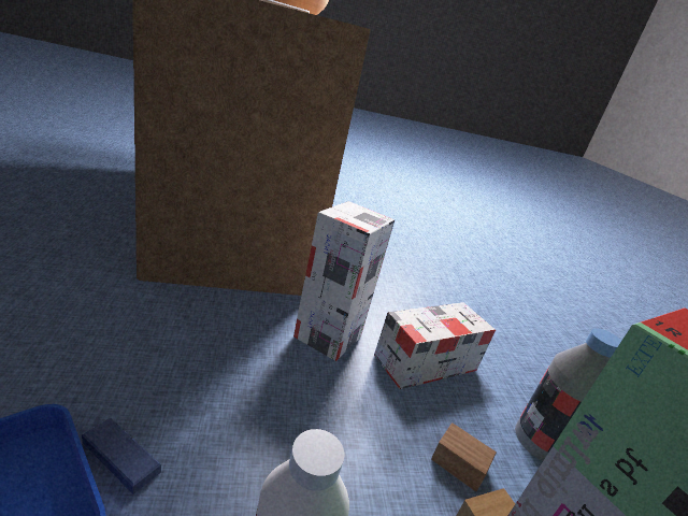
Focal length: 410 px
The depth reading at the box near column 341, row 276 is 480mm.
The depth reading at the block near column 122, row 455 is 345mm.
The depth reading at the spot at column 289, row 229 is 586mm.
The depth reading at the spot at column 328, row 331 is 516mm.
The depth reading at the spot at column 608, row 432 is 180mm.
